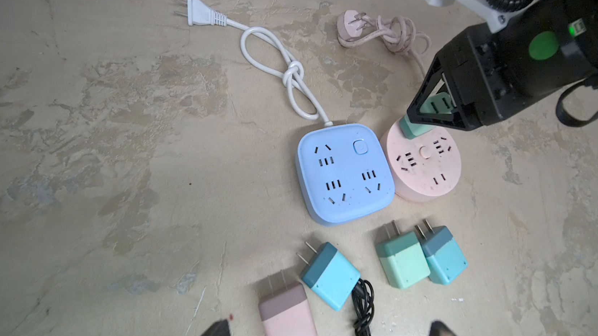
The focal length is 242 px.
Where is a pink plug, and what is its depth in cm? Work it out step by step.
Pixel: (288, 320)
Opposite edges: (264, 328), (311, 314)
Size in the image = √((311 - 264)² + (328 - 314)²) = 49 px
True size ≈ 4.0 cm
Distance from the camera = focal length × true size / size in the image = 242 × 4.0 / 49 = 19.8 cm
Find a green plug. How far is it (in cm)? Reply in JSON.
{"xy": [402, 263], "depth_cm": 24.6}
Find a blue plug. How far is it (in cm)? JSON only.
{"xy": [331, 278], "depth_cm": 22.4}
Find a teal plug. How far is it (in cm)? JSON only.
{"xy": [444, 256], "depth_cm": 25.9}
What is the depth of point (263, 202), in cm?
25.9
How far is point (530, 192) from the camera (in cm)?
35.1
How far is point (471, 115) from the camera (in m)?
0.192
